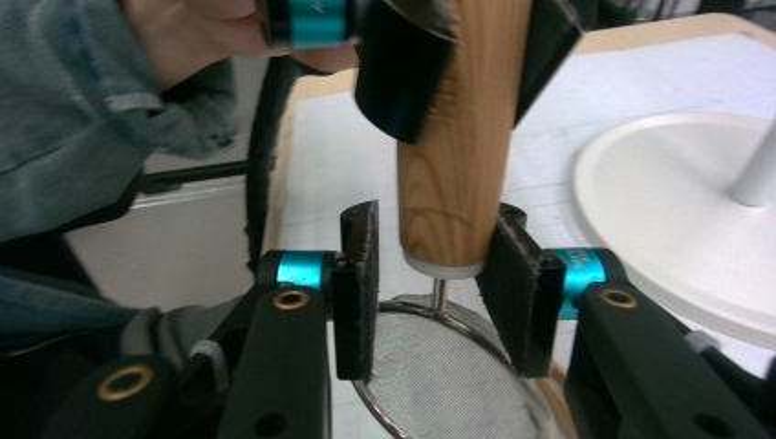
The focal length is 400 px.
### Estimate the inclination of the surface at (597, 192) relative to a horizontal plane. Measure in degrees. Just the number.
2

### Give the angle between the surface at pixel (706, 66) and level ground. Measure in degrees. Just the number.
0

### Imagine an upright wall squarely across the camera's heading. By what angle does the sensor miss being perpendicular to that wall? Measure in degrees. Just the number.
47

